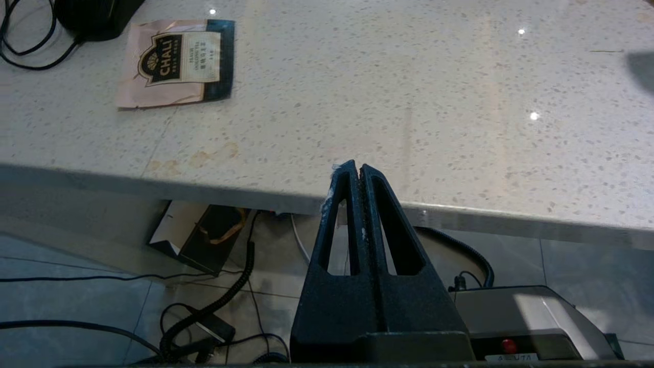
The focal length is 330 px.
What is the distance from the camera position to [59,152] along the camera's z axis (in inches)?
9.92

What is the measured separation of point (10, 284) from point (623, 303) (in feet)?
6.301

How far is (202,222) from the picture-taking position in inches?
34.45

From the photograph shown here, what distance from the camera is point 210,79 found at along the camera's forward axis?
26.8 centimetres

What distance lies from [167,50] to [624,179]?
35.9cm

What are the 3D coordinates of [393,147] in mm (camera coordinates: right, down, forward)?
(48, -28, 238)

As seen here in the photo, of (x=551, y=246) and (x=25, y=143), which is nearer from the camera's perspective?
(x=25, y=143)

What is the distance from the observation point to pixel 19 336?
1.016m

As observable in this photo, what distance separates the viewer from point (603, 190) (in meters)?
0.216

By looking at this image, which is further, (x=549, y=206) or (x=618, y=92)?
(x=618, y=92)

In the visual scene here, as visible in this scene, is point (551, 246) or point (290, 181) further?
point (551, 246)

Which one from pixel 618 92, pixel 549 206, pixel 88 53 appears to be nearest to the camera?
pixel 549 206

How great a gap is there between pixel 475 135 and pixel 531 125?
0.043 meters

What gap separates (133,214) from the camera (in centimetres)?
76.3

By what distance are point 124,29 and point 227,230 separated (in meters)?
0.730

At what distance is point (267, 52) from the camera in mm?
283

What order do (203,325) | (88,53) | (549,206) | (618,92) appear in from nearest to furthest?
(549,206), (618,92), (88,53), (203,325)

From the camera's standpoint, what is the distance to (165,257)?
0.902 metres

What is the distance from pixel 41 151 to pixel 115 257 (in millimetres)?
576

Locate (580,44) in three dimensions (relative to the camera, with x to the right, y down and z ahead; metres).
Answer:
(0.211, -0.118, 0.270)

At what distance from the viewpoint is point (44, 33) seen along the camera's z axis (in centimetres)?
30.7

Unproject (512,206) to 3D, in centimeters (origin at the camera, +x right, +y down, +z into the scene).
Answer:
(12.3, 1.3, 21.5)

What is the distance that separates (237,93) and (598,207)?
270 millimetres
